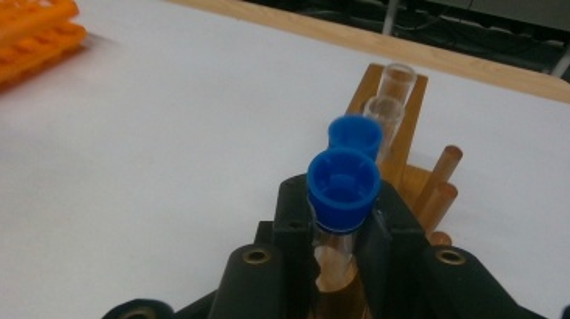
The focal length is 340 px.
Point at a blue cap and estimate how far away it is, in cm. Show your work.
Location: (343, 173)
Edges: (343, 148), (343, 232)
Size in the image = 232 − 148 = 84 px
Physical size ≈ 2.1 cm
Distance from the camera = focal length × physical size / size in the image = 340 × 2.1 / 84 = 8.5 cm
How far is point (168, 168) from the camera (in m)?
0.252
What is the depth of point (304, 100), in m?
0.316
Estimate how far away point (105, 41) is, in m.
0.373
